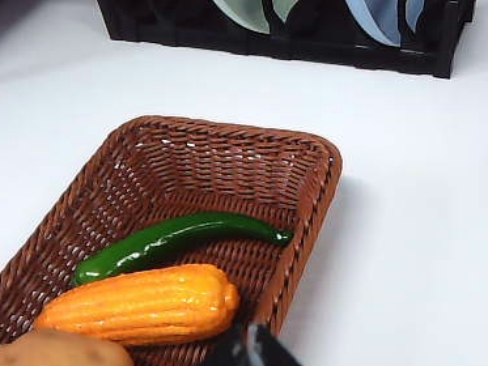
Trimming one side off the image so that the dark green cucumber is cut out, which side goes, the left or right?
left

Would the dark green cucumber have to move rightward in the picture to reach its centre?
yes

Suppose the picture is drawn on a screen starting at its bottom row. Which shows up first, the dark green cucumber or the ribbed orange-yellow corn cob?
the ribbed orange-yellow corn cob

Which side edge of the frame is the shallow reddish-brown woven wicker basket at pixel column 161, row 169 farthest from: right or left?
right

